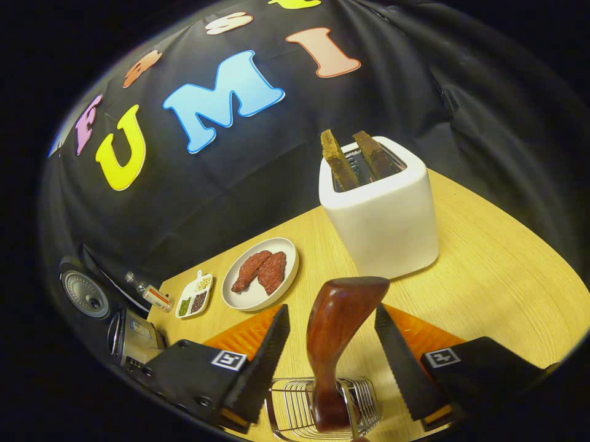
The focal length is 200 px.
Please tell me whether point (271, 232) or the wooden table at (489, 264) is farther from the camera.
Point (271, 232).
